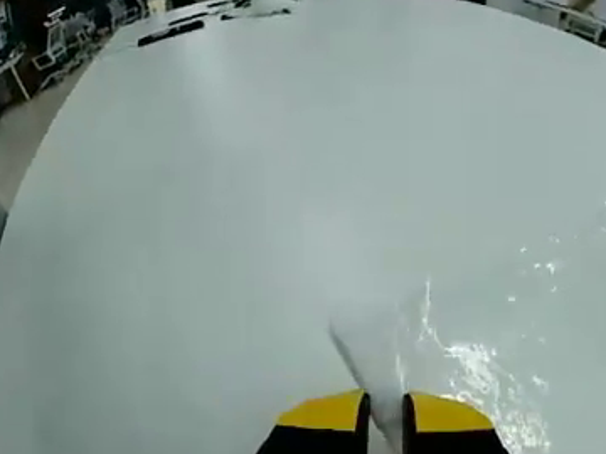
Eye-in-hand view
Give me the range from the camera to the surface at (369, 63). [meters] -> 0.40 m
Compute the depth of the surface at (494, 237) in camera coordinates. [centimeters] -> 17 cm
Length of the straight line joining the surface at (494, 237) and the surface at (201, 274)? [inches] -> 6 in
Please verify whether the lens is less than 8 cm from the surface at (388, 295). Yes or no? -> No
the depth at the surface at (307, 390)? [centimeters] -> 13 cm
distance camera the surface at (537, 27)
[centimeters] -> 69 cm
